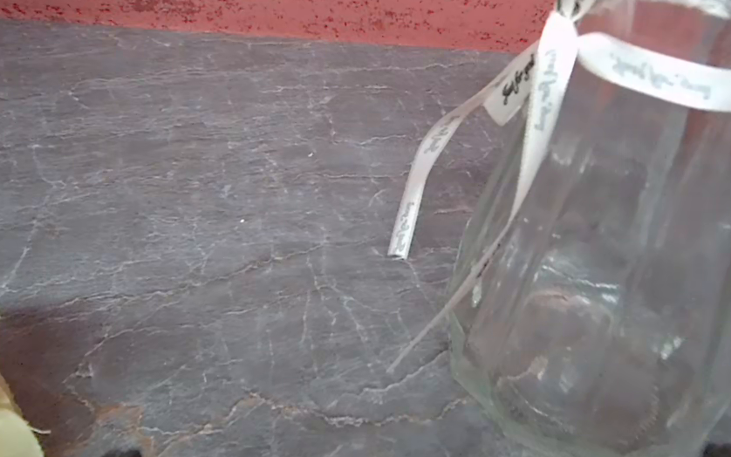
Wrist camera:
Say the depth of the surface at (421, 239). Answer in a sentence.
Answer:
The distance between the lens and the surface at (421, 239) is 30.0 centimetres.
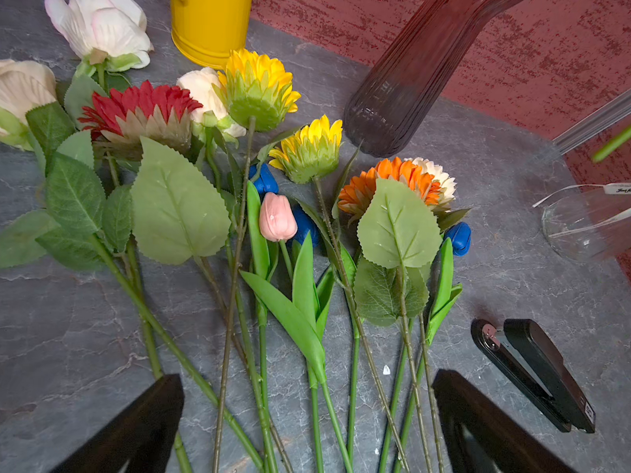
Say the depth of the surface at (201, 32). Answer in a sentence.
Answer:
The distance between the lens and the surface at (201, 32) is 30.0 centimetres.
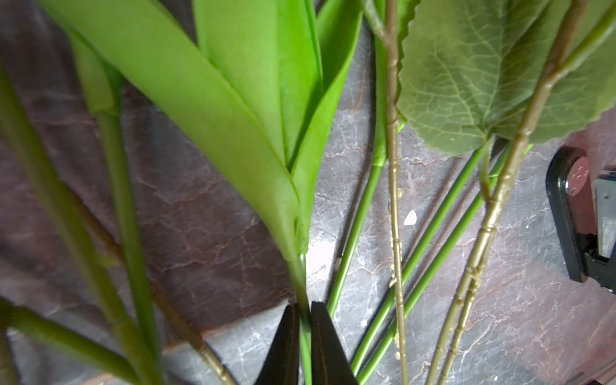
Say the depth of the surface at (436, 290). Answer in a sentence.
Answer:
The distance between the lens and the surface at (436, 290) is 14.6 centimetres.
